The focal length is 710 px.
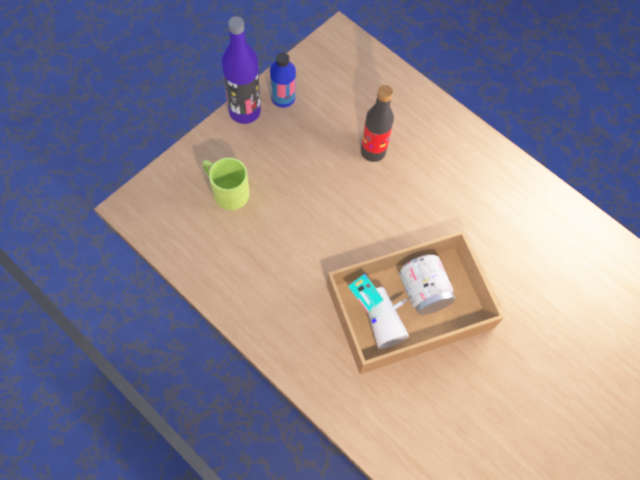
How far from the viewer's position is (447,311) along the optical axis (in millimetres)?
1493

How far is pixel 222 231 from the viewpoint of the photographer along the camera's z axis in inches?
61.09

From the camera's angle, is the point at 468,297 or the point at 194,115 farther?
the point at 194,115

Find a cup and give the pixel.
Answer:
[387,323]

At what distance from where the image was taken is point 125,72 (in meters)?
2.62

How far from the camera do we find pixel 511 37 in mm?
2761

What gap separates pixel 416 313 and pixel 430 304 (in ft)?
0.26

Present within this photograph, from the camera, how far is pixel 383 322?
1415 millimetres

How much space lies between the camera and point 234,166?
1.55 meters

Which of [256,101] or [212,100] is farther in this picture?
[212,100]

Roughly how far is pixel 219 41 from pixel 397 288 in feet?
5.12

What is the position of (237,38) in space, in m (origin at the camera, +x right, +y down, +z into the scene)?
(-0.165, -0.403, 1.429)

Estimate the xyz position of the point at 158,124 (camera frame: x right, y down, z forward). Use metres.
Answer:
(-0.573, -0.410, 2.537)

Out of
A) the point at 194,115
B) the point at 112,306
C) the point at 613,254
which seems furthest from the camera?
the point at 194,115

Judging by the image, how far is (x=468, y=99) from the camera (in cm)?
263.4

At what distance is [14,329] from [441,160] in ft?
4.68

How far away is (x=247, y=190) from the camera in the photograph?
1.55 meters

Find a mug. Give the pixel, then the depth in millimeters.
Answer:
(228, 178), 1598 millimeters
